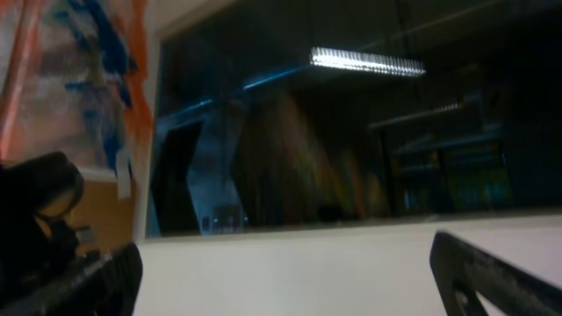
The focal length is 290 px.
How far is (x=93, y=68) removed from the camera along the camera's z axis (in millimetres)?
1054

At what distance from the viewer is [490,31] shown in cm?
63.8

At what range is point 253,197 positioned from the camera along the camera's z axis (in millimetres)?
884

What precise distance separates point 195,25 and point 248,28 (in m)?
0.289

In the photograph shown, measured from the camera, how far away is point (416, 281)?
57.6 cm

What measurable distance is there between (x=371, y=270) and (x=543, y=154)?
403 mm

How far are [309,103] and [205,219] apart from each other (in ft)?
1.700

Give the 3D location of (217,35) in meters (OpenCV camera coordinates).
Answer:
(-0.246, -0.489, 1.143)

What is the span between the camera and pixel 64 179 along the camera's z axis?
41.0 cm

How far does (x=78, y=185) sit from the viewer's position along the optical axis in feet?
1.408

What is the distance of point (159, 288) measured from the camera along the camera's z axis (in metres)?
0.964

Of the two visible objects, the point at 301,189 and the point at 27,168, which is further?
the point at 301,189

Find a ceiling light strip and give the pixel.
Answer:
(367,60)

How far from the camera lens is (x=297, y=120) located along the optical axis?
2.836ft

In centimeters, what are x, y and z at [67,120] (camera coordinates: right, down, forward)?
(-72.1, -12.3, 96.3)

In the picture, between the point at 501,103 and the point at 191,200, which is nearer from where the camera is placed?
the point at 501,103

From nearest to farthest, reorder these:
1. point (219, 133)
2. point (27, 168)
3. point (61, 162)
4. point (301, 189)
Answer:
point (27, 168) < point (61, 162) < point (301, 189) < point (219, 133)

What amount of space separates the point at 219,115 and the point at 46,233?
71.9 cm
